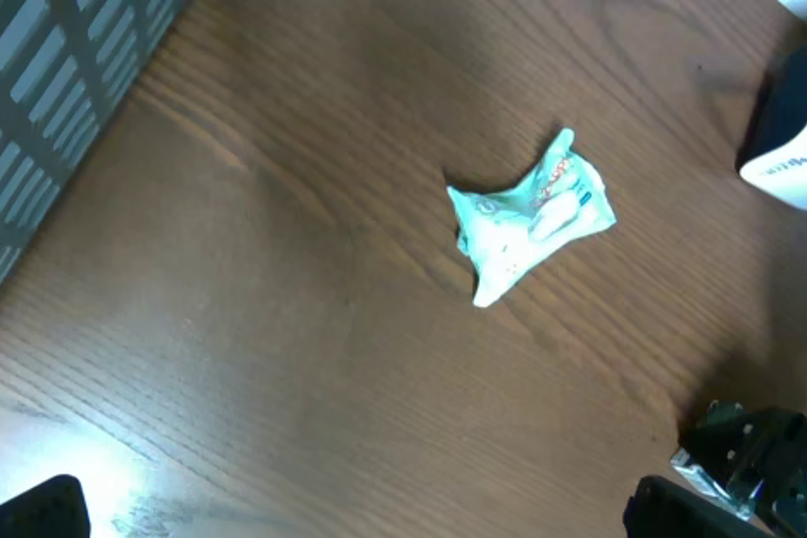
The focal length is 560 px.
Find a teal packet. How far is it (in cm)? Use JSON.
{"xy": [523, 221], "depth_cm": 36.2}
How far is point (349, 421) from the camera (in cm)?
36.8
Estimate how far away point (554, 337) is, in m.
0.403
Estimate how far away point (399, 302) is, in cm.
37.6
